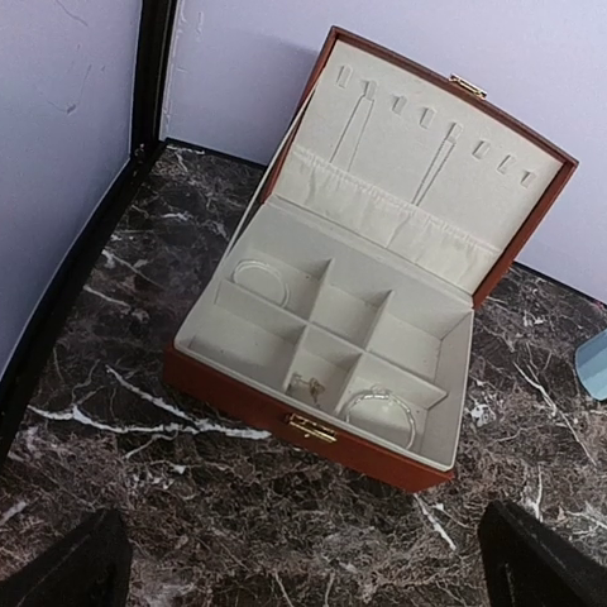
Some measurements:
- Tell me the sideways offset of the box at [404, 192] relative to the end effector.
[a] right by 0.09 m
[b] left by 0.09 m
- a
- How far should the fingers shift up or down, in the wrist frame, to be in line with the box at [404, 192]?
[a] up by 0.03 m
[b] down by 0.03 m
- a
